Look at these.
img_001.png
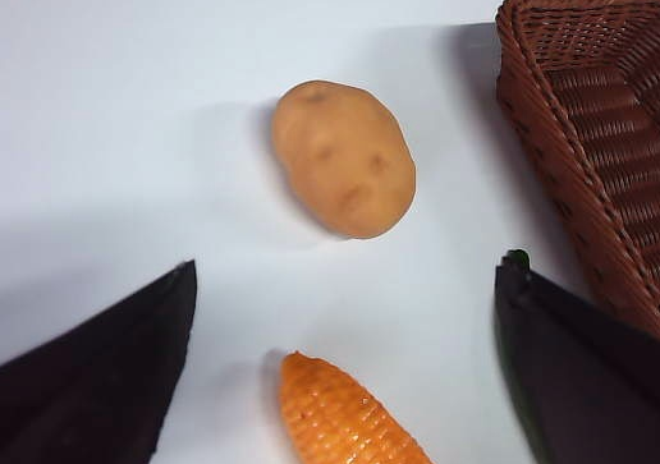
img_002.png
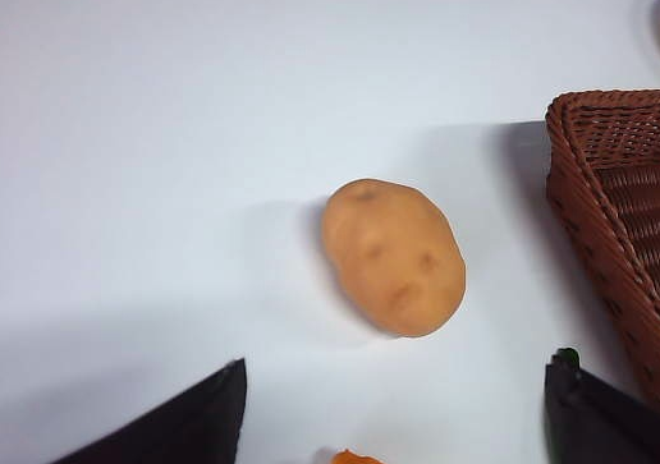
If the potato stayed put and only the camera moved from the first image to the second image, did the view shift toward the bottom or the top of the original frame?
the top

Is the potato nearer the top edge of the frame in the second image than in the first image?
no

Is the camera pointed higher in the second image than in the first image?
yes

